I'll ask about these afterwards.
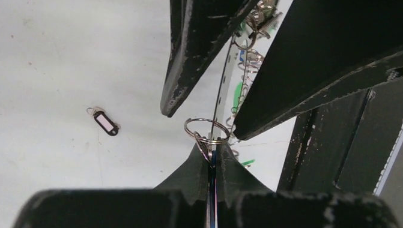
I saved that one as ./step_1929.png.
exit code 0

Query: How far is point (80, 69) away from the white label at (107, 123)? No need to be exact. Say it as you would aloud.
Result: Nine centimetres
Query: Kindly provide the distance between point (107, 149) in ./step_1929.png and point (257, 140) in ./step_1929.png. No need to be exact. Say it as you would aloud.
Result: Twenty-five centimetres
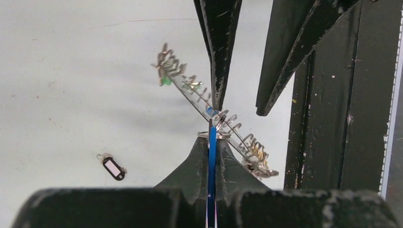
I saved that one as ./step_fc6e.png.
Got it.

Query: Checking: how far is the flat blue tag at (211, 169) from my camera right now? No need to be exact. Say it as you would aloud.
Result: Ten centimetres
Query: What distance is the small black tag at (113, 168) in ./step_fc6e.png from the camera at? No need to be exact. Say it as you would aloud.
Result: Forty-seven centimetres
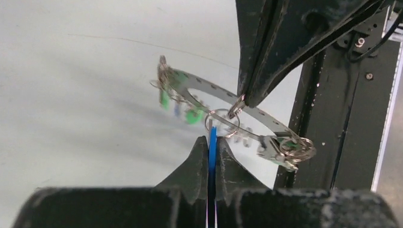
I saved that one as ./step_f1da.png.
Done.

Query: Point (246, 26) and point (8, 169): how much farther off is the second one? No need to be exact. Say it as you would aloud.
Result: Twenty-eight centimetres
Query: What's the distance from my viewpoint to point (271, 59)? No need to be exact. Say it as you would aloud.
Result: Ten centimetres
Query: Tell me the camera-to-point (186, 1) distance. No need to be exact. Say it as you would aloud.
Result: Forty centimetres
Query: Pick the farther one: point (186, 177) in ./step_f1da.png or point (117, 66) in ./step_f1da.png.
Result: Point (117, 66) in ./step_f1da.png
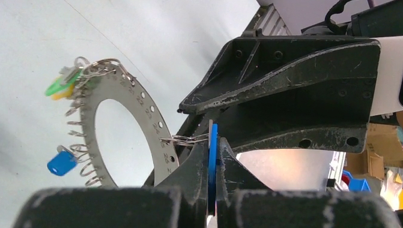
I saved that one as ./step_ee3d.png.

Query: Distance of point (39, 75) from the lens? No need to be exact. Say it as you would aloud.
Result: Thirty-six centimetres
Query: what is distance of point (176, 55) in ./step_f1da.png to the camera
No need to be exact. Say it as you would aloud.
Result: Thirty-nine centimetres
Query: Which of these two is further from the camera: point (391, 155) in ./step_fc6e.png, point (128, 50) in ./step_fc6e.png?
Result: Point (128, 50) in ./step_fc6e.png
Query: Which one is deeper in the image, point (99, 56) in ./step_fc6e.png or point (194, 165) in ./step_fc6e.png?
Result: Point (99, 56) in ./step_fc6e.png
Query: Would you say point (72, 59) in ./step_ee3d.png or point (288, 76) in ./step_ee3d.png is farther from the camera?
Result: Point (72, 59) in ./step_ee3d.png
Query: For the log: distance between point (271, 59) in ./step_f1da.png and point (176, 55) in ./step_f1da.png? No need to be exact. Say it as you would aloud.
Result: Thirty centimetres
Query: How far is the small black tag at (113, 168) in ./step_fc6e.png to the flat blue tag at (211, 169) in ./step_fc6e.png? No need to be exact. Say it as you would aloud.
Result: Forty-one centimetres
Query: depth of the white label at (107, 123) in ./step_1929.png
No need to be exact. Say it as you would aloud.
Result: Forty-three centimetres
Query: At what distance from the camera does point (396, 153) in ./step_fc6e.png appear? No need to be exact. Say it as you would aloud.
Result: Thirty-seven centimetres
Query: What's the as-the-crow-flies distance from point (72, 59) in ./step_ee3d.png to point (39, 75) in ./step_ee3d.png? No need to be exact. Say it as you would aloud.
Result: Five centimetres
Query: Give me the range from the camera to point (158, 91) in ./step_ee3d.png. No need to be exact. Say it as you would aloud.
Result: Forty-seven centimetres
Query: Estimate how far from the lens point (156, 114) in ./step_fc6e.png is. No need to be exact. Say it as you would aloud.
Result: Forty-five centimetres
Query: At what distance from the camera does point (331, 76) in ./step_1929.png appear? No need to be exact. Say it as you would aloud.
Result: Eight centimetres
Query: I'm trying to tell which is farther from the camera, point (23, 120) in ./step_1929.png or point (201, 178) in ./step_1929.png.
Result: Point (23, 120) in ./step_1929.png
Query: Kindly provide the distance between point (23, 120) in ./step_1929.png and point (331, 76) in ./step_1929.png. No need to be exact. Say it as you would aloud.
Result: Fifty-two centimetres
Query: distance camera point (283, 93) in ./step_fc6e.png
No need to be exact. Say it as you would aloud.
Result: Forty-one centimetres
